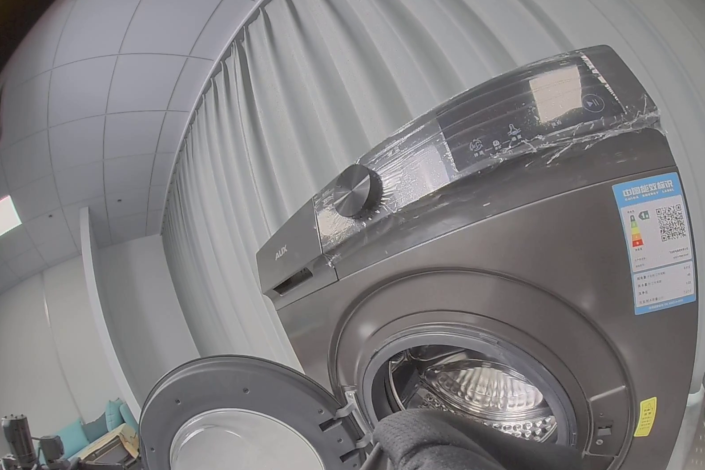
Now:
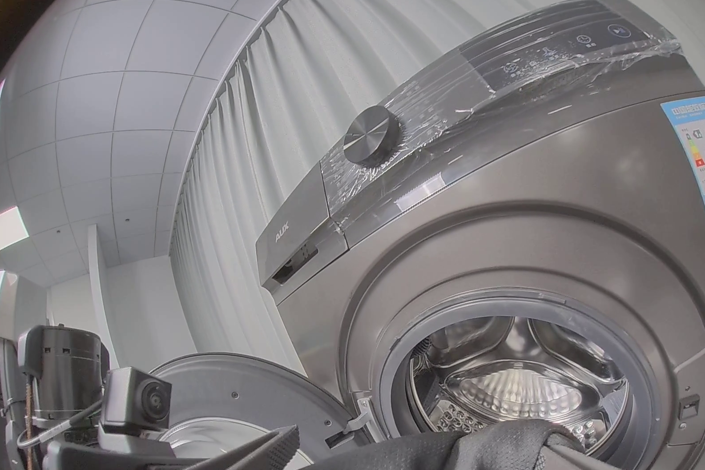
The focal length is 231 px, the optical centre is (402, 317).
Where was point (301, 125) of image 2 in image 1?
[297, 115]
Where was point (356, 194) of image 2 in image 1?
[343, 239]
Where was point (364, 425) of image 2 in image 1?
[350, 413]
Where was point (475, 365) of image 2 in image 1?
[451, 360]
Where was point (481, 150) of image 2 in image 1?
[442, 221]
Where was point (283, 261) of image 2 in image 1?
[282, 278]
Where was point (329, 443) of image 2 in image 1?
[322, 427]
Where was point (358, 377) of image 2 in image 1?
[346, 374]
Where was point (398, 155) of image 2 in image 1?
[378, 213]
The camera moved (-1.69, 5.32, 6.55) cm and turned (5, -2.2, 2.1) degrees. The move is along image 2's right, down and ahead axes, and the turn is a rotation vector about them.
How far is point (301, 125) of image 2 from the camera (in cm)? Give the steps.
Same point in image 1: (297, 115)
Lens distortion: too large to triangulate
Estimated depth ≈ 82.6 cm
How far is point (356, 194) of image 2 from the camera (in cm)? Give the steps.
Same point in image 1: (343, 239)
Lens distortion: too large to triangulate
Estimated depth ≈ 20.6 cm
